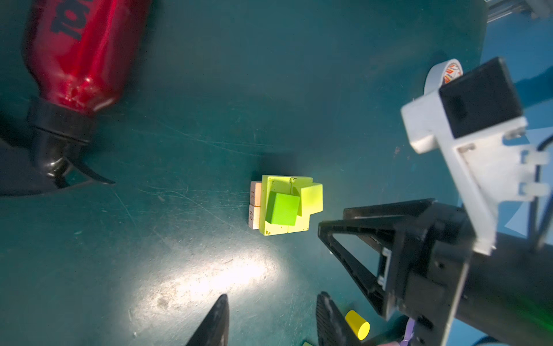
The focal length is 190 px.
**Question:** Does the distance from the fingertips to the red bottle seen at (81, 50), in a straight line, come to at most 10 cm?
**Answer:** nope

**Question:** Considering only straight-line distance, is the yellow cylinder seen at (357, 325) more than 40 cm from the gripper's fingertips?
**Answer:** nope

